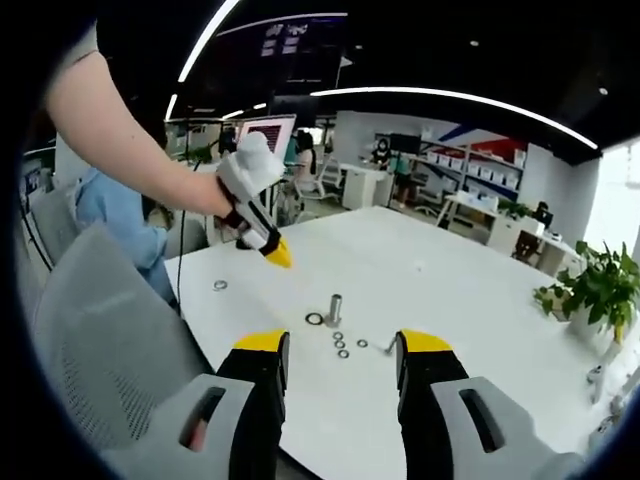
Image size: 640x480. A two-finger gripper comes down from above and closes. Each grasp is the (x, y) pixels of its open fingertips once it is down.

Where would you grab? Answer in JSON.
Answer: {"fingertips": [[322, 315], [344, 302]]}

